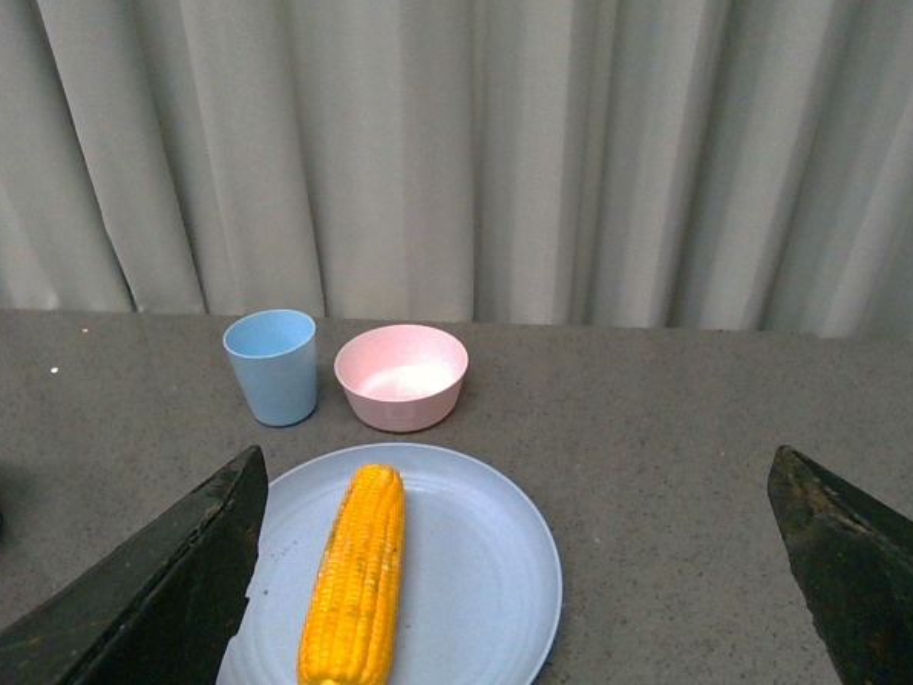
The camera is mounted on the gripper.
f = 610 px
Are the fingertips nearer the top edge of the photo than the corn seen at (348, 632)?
yes
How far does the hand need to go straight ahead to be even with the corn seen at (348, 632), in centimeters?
12
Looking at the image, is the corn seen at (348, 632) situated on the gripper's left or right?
left
